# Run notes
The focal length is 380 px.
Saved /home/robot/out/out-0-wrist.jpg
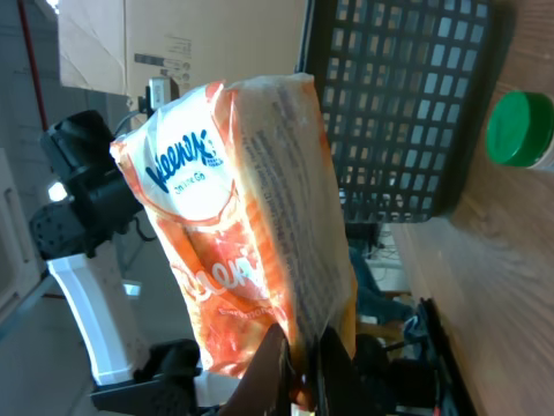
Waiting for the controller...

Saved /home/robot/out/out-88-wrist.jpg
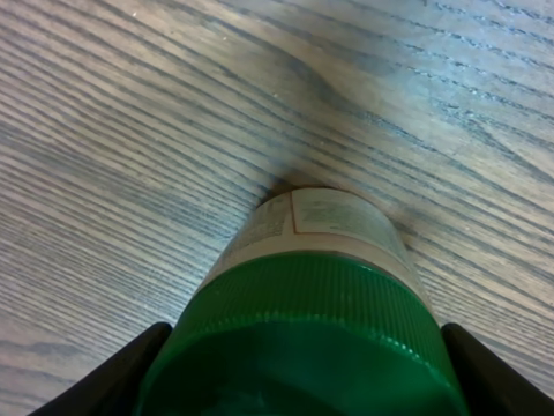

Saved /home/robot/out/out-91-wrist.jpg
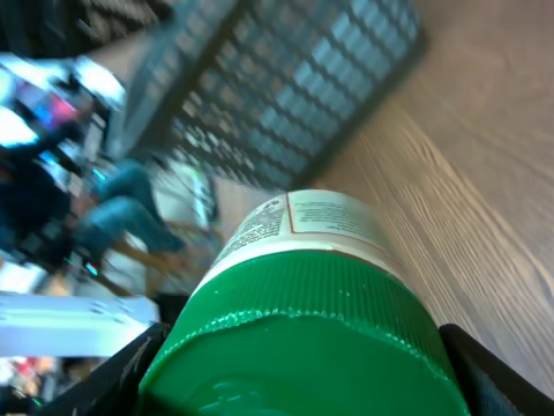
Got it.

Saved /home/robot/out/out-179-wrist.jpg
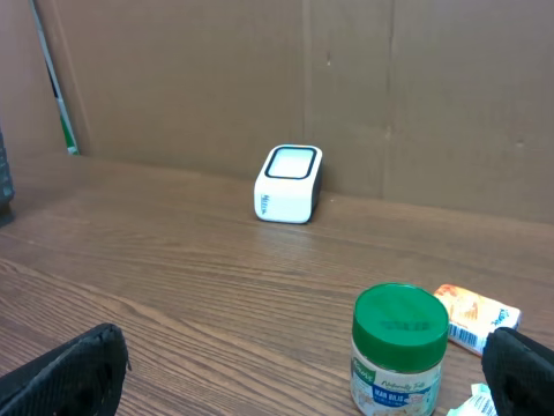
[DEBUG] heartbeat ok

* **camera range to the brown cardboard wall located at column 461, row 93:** 50.9 centimeters
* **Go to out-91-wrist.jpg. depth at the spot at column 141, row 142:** 47.1 centimeters
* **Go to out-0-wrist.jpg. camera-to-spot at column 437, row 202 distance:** 57.9 centimeters
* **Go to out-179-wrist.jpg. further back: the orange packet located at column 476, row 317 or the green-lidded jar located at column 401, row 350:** The orange packet
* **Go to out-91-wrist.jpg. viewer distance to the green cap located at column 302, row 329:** 6.6 centimeters
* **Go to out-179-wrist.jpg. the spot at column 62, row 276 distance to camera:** 48.0 centimeters
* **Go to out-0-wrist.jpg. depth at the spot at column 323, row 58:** 47.0 centimeters
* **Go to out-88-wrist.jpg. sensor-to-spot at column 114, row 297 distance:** 17.3 centimeters
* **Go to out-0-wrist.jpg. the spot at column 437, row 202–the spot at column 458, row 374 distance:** 25.3 centimeters
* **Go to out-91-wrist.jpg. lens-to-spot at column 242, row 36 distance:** 41.6 centimeters
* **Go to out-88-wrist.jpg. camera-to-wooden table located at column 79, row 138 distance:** 15.2 centimeters
